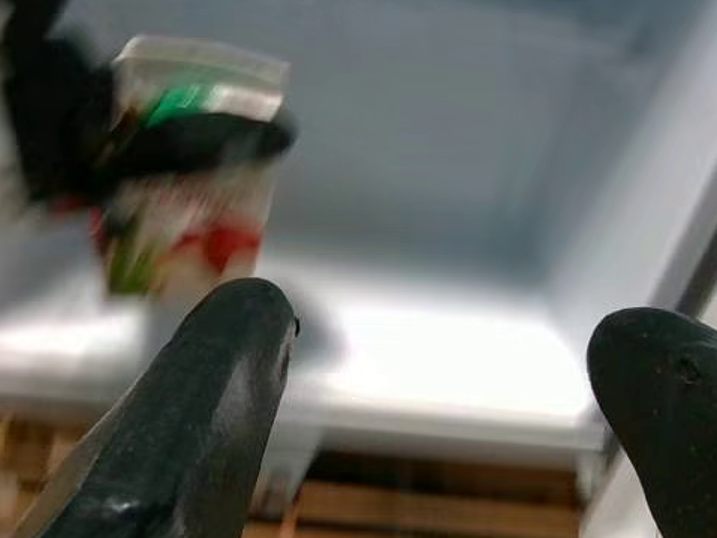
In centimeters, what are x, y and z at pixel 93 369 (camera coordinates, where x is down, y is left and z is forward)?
(5.2, 13.7, 32.5)

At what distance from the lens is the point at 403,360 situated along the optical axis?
14.02 inches

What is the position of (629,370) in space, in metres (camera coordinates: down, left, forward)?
(0.015, -0.040, 0.087)

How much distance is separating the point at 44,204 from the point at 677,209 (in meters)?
0.267

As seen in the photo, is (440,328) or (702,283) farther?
(440,328)

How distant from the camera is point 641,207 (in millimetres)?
288

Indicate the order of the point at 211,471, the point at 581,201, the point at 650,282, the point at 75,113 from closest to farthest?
1. the point at 211,471
2. the point at 75,113
3. the point at 650,282
4. the point at 581,201

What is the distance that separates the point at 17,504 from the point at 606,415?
0.991 feet

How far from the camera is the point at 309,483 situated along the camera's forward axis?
1.085ft

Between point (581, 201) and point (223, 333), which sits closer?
point (223, 333)

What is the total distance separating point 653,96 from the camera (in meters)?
0.284

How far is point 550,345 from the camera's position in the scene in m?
0.367

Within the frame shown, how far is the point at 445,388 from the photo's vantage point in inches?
13.33

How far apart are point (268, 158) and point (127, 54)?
6.6 centimetres

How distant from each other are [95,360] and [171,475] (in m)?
0.299

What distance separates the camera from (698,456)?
69 millimetres

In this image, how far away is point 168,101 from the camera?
0.241 meters
